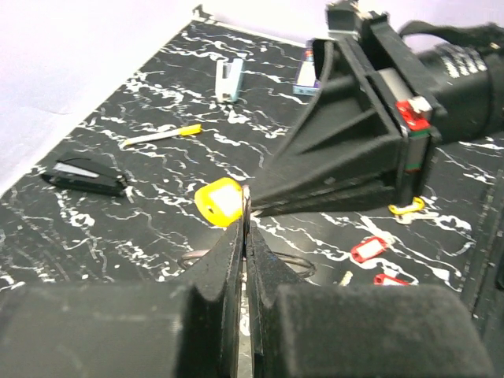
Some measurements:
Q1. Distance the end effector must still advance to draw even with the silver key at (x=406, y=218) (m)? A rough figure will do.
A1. About 0.17m.

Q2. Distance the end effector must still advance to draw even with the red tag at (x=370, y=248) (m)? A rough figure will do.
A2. About 0.13m.

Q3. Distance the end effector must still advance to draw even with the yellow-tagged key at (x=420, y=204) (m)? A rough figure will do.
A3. About 0.19m.

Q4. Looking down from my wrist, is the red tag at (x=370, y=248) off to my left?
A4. no

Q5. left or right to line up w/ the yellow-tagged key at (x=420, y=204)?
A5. The yellow-tagged key at (x=420, y=204)? right.

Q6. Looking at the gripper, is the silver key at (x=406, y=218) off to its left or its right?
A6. Confirmed: right.

